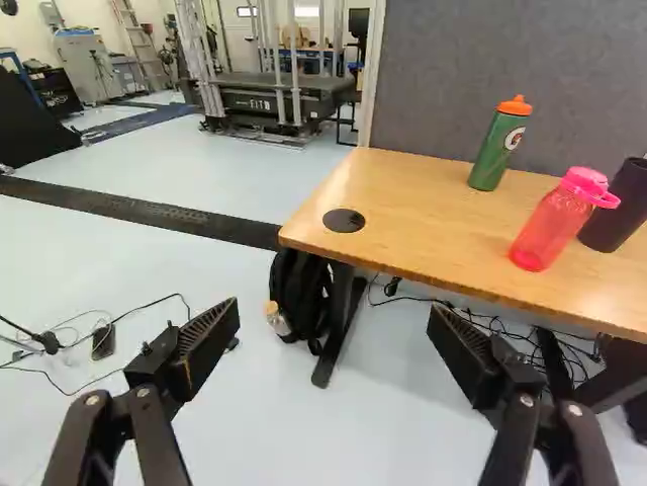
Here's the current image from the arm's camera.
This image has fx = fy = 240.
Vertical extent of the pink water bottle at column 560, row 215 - 18 cm
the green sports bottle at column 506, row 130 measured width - 7 cm
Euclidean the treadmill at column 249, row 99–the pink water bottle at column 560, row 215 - 313 cm
